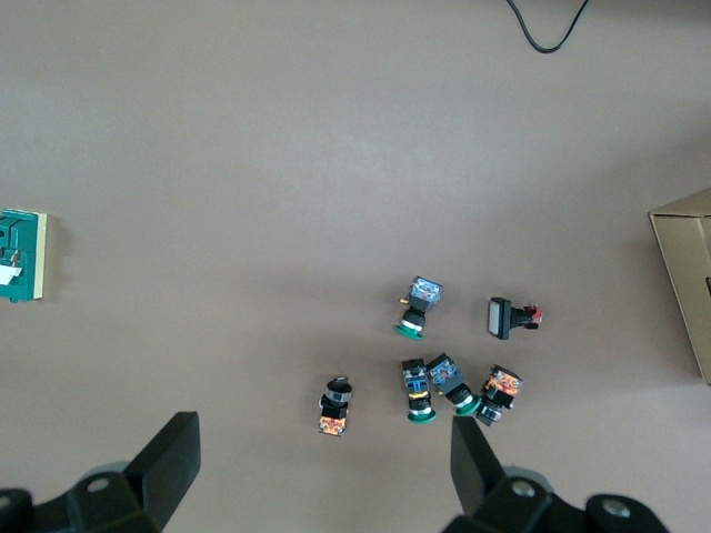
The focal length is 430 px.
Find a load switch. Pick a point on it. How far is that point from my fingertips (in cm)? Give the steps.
Where the fingertips would meet: pixel (329, 424), depth ≈ 16.4 cm
Load switch: pixel (22, 255), depth ≈ 56.1 cm
Ahead = object depth − fingertip depth = 56.1 − 16.4 = 39.7 cm
Right of the fingertips ≈ -43.1 cm
Down from the fingertips ≈ -7.6 cm
Distance = √(ahead² + right² + down²) = √(39.7² + (-43.1)² + (-7.6)²) = 59.1 cm
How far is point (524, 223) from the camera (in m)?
0.56
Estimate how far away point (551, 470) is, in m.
0.60
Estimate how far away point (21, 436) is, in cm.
62.9
